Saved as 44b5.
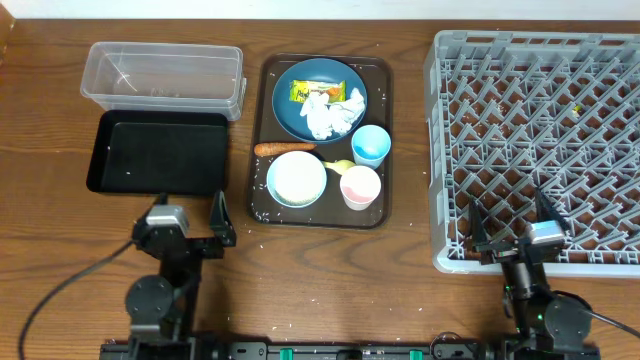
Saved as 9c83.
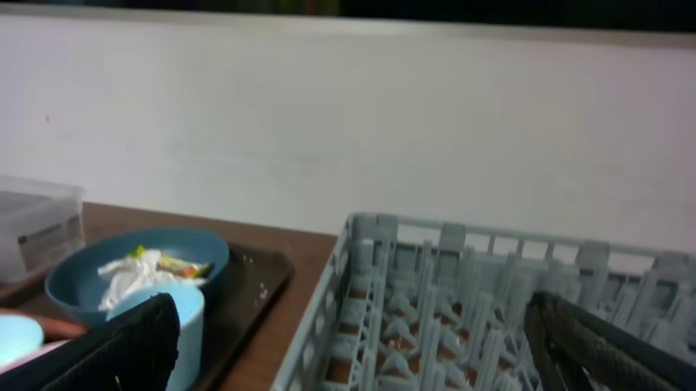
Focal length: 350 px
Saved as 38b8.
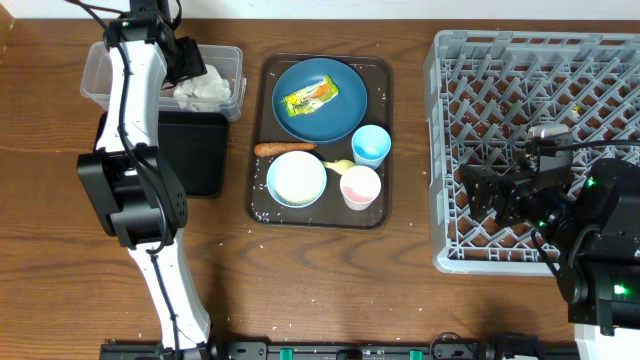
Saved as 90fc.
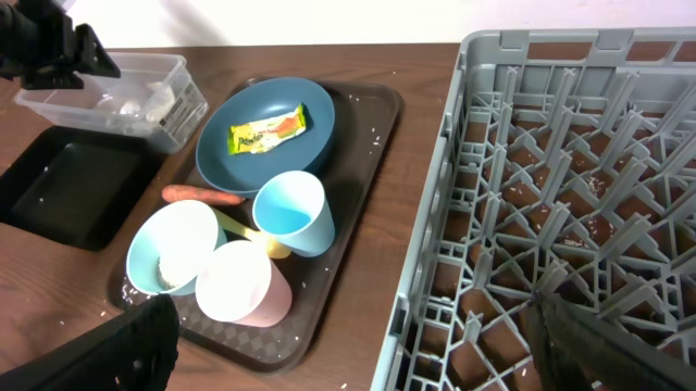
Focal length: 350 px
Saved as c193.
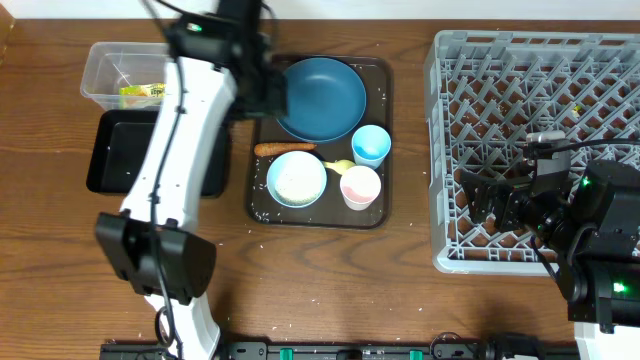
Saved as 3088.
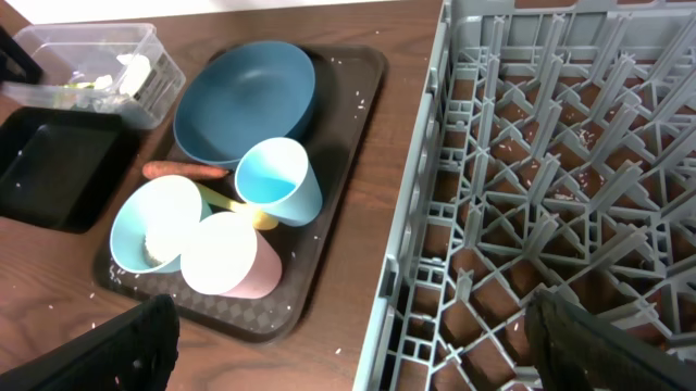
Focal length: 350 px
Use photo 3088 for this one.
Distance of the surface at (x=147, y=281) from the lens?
42.3cm
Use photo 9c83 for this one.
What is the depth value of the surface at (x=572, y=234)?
59.4cm
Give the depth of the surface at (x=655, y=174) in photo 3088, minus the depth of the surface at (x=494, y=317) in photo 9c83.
-11.3cm
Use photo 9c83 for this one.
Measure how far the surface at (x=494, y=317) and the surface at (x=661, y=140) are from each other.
38.9cm
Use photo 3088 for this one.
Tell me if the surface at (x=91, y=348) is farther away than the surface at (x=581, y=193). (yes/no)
no
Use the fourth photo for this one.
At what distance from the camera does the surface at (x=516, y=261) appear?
34.2cm
